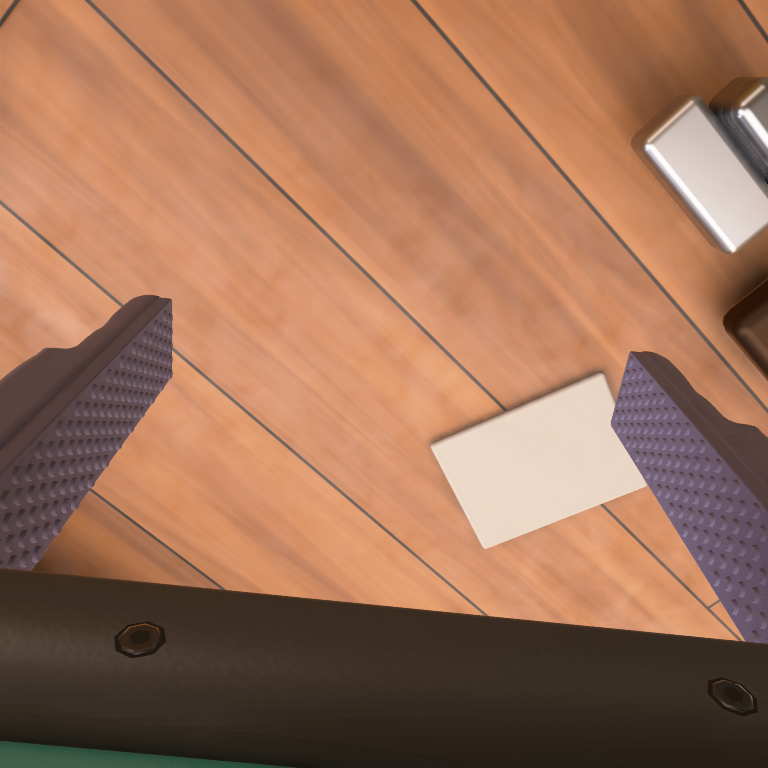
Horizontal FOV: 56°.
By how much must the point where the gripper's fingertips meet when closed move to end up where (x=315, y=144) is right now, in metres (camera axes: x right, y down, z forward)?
(-0.045, -0.139, 0.228)

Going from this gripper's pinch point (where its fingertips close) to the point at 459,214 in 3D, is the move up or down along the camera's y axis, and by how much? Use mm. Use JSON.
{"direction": "up", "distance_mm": 100}

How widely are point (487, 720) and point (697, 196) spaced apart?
1.230 ft

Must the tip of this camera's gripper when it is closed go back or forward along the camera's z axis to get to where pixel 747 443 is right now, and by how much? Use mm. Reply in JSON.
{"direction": "back", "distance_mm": 55}

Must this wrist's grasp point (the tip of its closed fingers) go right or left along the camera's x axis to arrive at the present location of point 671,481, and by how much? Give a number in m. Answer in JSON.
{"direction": "right", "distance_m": 0.063}

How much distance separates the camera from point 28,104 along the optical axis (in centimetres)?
42.8

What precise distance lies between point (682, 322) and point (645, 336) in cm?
2.5

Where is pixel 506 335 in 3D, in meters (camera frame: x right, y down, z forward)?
(0.082, -0.032, 0.484)

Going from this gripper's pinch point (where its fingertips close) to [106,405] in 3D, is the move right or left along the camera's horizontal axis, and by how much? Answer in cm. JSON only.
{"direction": "left", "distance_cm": 6.4}

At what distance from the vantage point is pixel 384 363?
0.493 m

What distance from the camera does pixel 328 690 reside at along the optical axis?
67mm

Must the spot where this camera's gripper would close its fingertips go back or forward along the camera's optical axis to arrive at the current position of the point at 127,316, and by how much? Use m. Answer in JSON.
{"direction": "back", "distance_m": 0.026}

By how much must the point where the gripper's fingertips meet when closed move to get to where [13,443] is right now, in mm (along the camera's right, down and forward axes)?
(-66, 16, -87)

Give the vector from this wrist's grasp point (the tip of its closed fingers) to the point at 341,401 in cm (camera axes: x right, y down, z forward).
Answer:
(-3.4, 1.8, 29.6)

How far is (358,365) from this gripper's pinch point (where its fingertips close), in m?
0.286

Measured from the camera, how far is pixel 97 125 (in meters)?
0.433

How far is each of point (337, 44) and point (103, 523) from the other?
1.231 ft

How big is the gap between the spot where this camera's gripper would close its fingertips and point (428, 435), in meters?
0.310

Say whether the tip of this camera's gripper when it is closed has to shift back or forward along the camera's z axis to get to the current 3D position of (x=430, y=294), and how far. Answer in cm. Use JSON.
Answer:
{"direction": "forward", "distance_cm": 26.5}

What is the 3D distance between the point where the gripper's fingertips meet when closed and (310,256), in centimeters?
27.1
